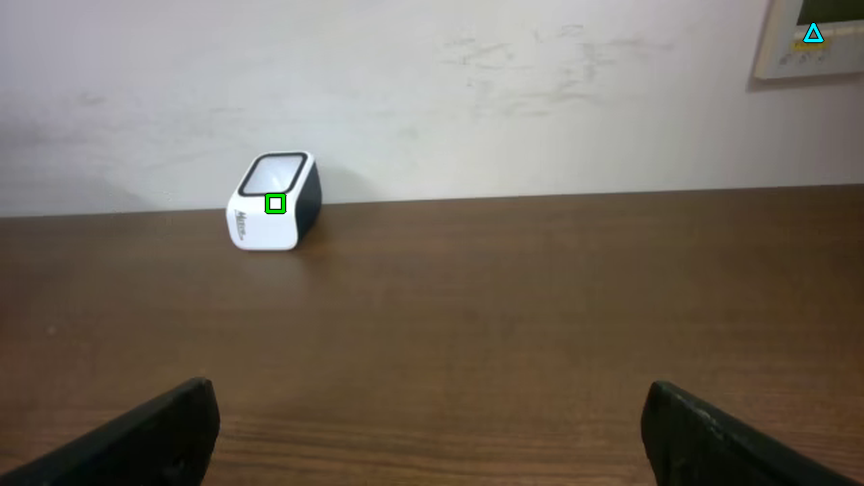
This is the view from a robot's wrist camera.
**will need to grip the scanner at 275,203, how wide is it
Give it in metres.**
0.116

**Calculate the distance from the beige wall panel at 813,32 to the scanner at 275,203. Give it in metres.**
0.632

